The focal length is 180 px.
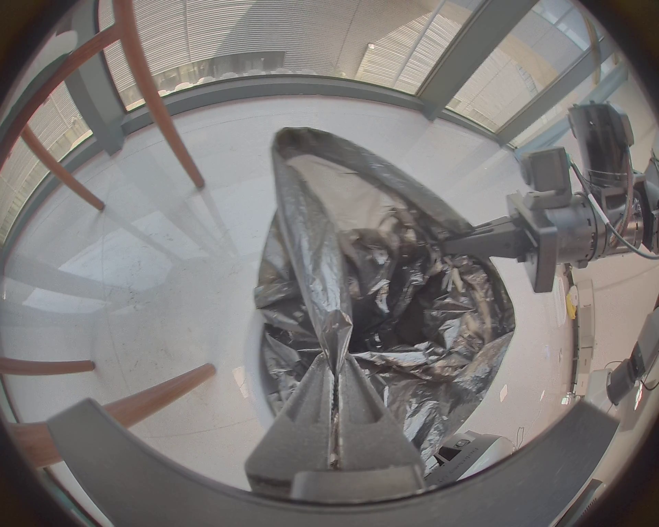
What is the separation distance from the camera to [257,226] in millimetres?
381

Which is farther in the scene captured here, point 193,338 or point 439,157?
point 439,157

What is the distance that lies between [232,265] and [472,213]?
88.1cm

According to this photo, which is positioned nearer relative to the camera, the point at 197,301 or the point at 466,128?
the point at 197,301

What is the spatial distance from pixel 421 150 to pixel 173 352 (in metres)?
1.031

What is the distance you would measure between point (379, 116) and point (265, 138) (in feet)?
1.697

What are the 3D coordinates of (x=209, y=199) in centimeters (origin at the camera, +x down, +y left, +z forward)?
(-15.3, 28.2, 35.9)

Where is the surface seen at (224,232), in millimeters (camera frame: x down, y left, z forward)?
(-68, 227, 354)

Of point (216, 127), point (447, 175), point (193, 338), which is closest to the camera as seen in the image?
point (193, 338)

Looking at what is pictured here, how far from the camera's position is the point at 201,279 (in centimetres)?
31.9

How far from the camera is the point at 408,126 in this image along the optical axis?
66.0 cm

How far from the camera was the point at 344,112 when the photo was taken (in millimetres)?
563

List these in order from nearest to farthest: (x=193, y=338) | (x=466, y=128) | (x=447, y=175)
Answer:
1. (x=193, y=338)
2. (x=447, y=175)
3. (x=466, y=128)

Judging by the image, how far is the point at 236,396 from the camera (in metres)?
0.278

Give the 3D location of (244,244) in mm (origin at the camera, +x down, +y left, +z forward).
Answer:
(-43, 180, 361)

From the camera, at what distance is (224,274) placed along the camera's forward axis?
334 millimetres

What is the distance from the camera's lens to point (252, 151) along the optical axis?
0.419 meters

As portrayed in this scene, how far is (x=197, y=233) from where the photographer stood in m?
0.337

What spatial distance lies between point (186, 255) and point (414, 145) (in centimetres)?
87.5

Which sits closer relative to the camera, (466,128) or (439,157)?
(439,157)

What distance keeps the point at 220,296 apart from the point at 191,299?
0.064m

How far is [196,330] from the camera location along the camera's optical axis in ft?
0.955

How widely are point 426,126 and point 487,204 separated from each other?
1.695 feet
